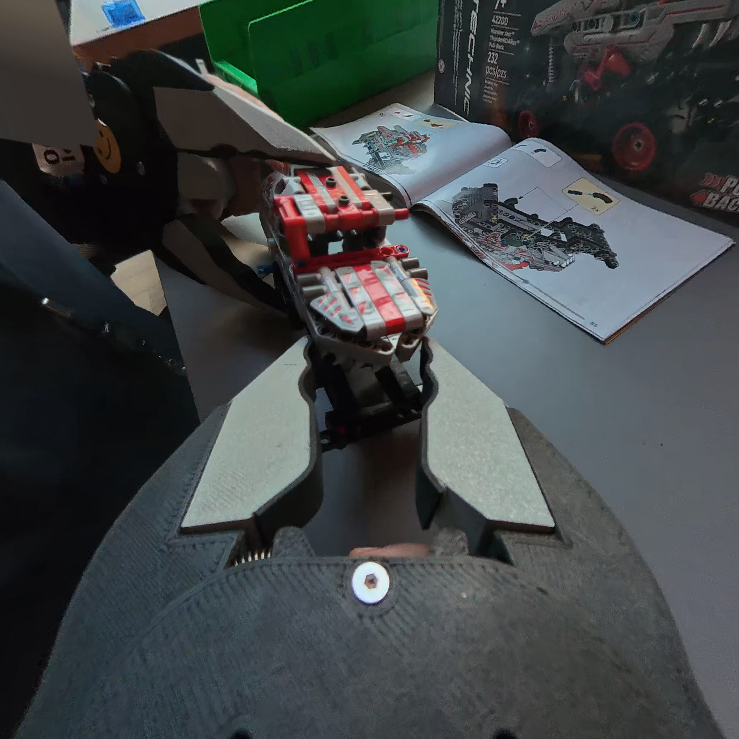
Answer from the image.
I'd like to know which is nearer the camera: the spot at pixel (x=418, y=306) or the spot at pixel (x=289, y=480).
When the spot at pixel (x=418, y=306) and the spot at pixel (x=289, y=480) are compared by distance to the camera, the closer is the spot at pixel (x=289, y=480).
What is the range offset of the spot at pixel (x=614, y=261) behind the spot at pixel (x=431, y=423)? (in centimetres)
Depth-wise, the spot at pixel (x=614, y=261) exceeds the spot at pixel (x=431, y=423) by 12.5 cm.
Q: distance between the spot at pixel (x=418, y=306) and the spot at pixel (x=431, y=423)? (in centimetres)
Taking depth into account, the spot at pixel (x=418, y=306) and the spot at pixel (x=431, y=423) are 5.1 cm apart.
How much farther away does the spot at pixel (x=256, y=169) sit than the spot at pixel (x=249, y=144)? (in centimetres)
The front-to-back separation from the spot at pixel (x=249, y=144) back to the spot at pixel (x=256, y=169) is 5.8 cm.
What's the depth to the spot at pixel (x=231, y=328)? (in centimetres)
In this image, the depth of the spot at pixel (x=231, y=328) is roughly 24.1 cm.
